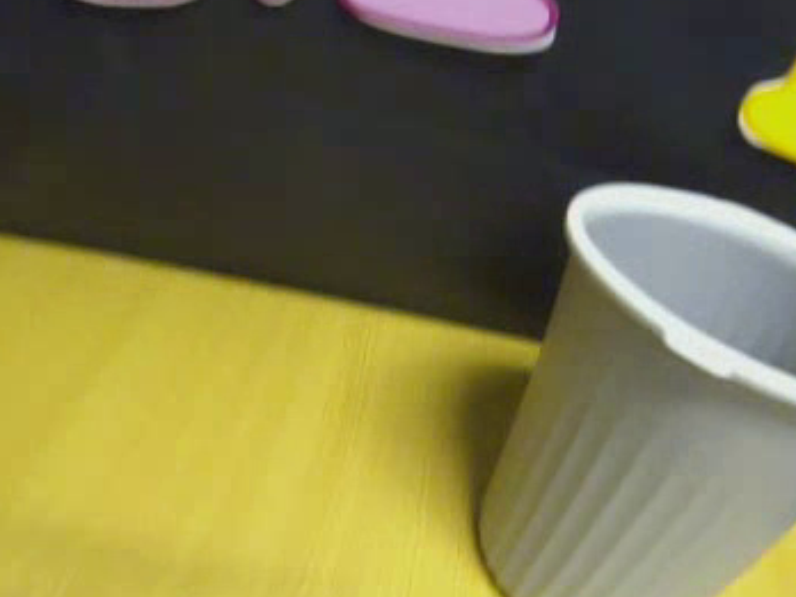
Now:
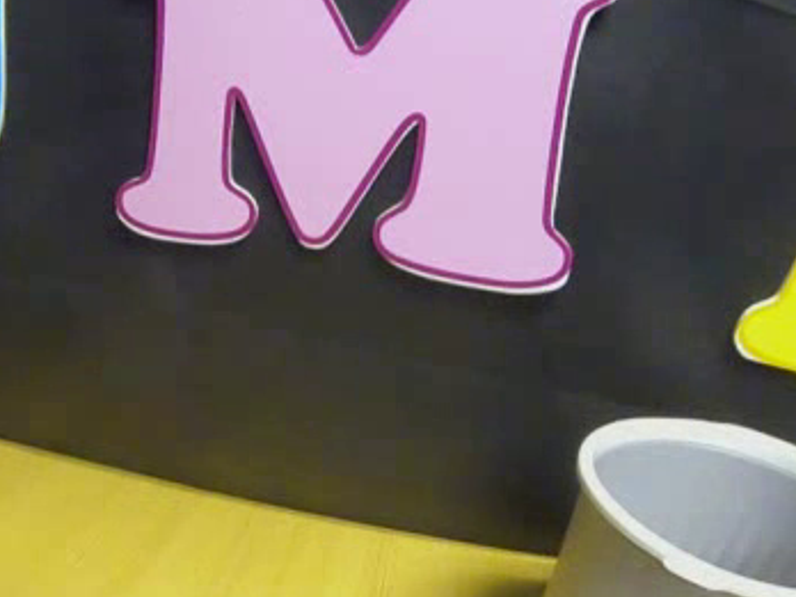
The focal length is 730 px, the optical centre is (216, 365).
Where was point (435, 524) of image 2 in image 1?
[414, 300]
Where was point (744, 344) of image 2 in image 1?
[750, 125]
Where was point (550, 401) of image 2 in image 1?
[537, 171]
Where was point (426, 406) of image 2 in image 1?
[403, 178]
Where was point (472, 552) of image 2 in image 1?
[452, 333]
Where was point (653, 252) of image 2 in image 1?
[647, 27]
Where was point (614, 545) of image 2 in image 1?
[608, 317]
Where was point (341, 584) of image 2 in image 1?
[317, 368]
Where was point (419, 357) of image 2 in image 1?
[393, 125]
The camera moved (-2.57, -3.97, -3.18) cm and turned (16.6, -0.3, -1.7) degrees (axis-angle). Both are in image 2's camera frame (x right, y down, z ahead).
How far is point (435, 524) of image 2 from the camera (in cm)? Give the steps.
Same point in image 1: (414, 300)
Lens distortion: too large to triangulate
Depth: about 68.0 cm
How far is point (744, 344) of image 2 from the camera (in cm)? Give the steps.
Same point in image 1: (750, 125)
Lens distortion: too large to triangulate
Depth: about 48.0 cm
